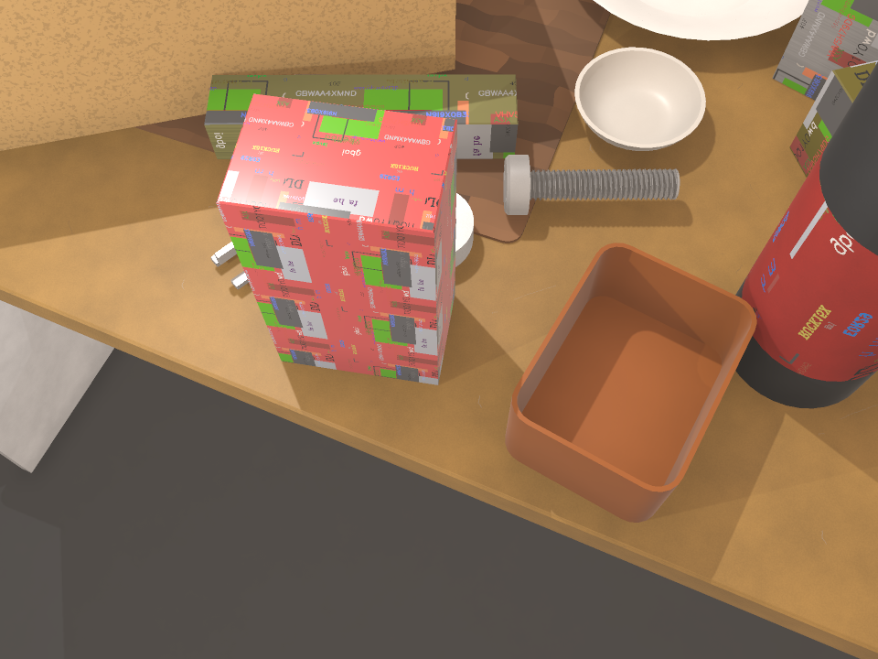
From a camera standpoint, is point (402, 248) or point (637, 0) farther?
point (637, 0)

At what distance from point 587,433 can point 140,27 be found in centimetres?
36.3

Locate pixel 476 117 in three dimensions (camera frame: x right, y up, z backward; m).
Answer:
(0.024, 0.136, -0.554)

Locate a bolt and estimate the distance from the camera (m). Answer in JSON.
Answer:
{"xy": [582, 184], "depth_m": 0.543}

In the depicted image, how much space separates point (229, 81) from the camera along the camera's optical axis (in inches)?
22.42

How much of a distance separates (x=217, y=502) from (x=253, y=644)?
0.775ft

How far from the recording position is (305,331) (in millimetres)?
477

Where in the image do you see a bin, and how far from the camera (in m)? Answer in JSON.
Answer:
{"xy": [627, 381], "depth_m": 0.510}

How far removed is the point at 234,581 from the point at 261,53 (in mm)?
1003

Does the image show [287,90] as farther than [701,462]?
Yes

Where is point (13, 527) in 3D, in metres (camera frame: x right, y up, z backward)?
(-0.691, -0.321, -1.403)

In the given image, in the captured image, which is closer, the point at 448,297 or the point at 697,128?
the point at 448,297

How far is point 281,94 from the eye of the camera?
1.850ft

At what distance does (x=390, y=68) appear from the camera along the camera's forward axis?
0.606 meters

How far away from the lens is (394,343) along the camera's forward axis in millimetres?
471

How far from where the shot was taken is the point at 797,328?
442mm

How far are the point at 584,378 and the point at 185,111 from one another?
329 mm

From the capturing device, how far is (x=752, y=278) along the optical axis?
0.477 m

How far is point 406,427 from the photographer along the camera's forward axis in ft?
1.645
